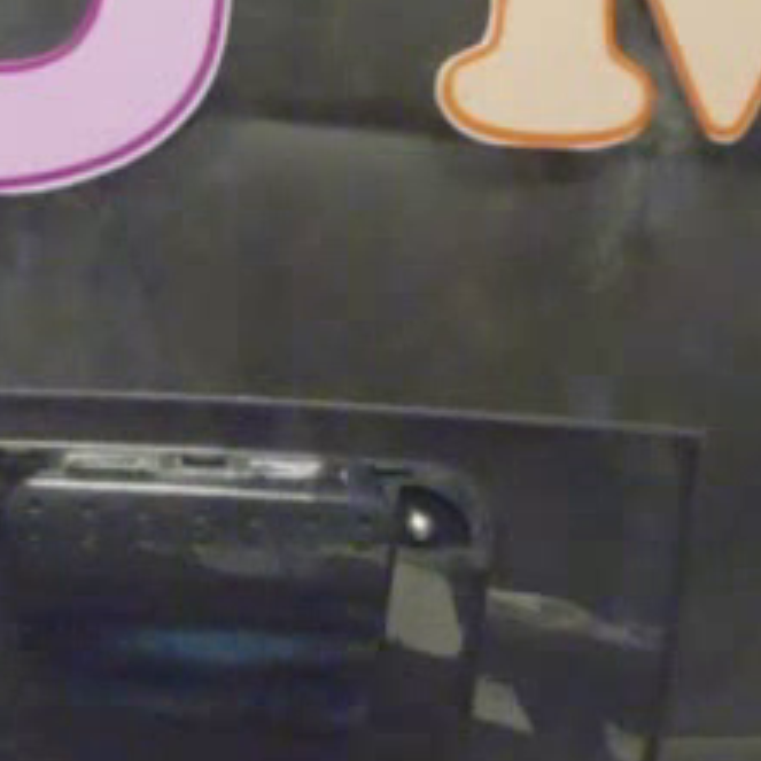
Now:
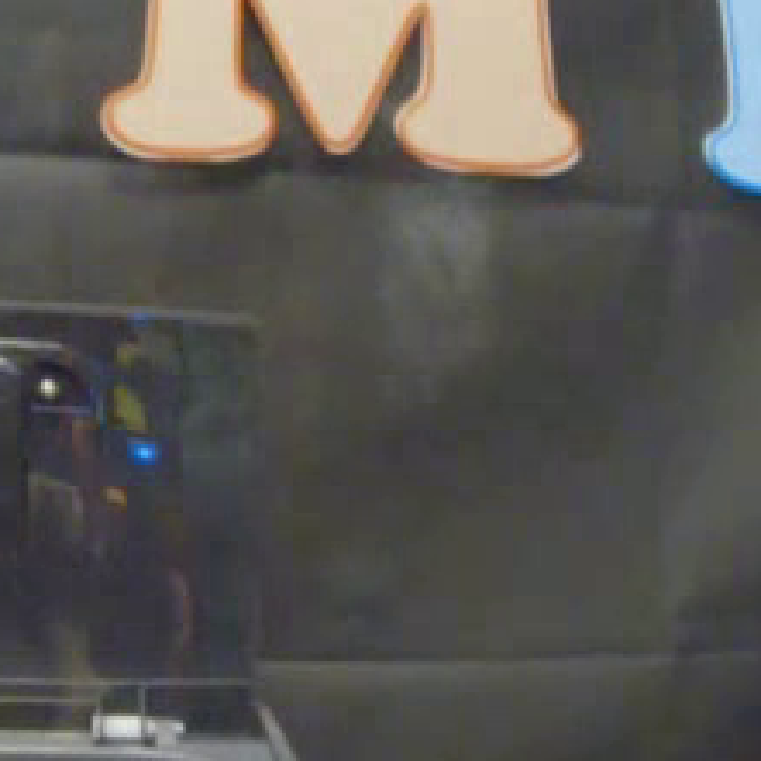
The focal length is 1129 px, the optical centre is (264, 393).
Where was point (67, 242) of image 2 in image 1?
[379, 246]
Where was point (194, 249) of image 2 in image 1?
[537, 259]
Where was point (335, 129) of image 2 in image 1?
[721, 111]
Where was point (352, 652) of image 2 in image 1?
[670, 730]
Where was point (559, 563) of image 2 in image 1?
out of view
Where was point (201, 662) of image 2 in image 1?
out of view
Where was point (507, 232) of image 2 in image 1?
out of view
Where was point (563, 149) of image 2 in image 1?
out of view
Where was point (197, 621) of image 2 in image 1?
out of view
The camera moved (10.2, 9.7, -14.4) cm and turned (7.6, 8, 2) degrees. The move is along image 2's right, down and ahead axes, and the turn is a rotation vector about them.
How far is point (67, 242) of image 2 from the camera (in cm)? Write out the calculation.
In image 1: (379, 246)
Lens distortion: too large to triangulate
Depth by eye ~ 69.5 cm
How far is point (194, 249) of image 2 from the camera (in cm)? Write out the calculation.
In image 1: (537, 259)
Lens distortion: too large to triangulate
Depth by eye ~ 70.4 cm
